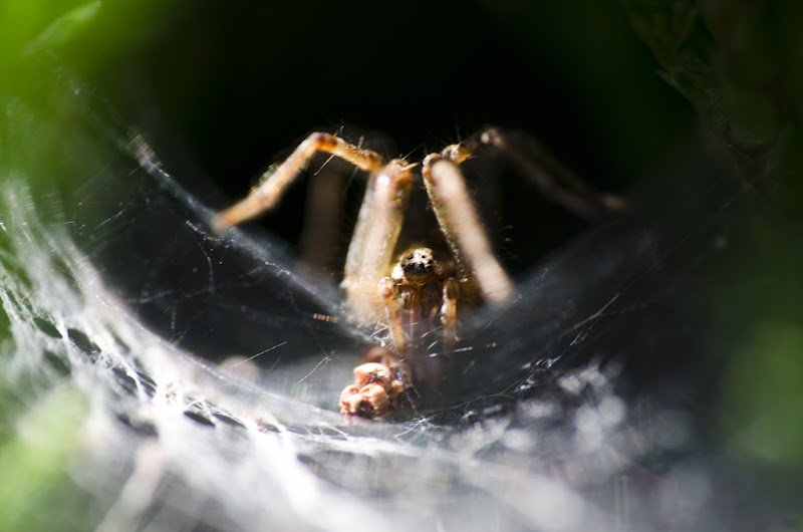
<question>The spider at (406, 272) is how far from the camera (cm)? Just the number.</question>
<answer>3</answer>
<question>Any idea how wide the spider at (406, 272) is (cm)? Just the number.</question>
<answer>2</answer>
